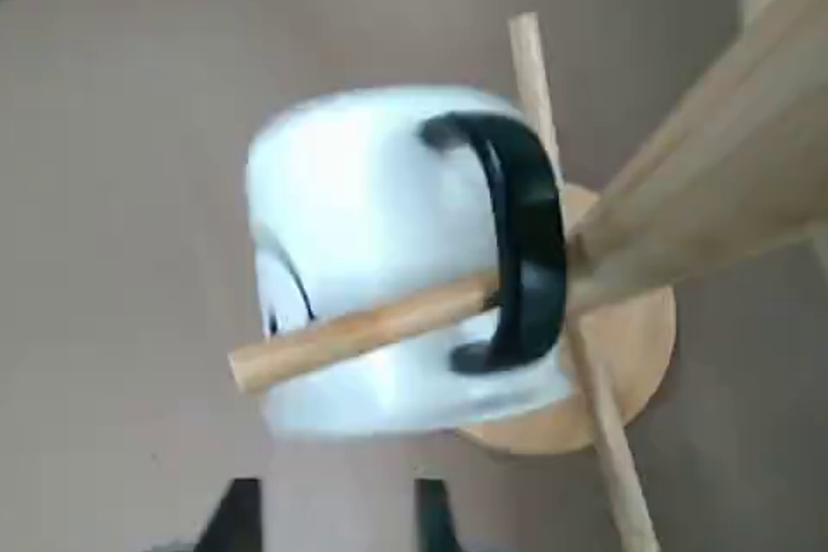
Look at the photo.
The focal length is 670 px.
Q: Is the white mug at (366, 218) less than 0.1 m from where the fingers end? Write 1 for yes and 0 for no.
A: 1
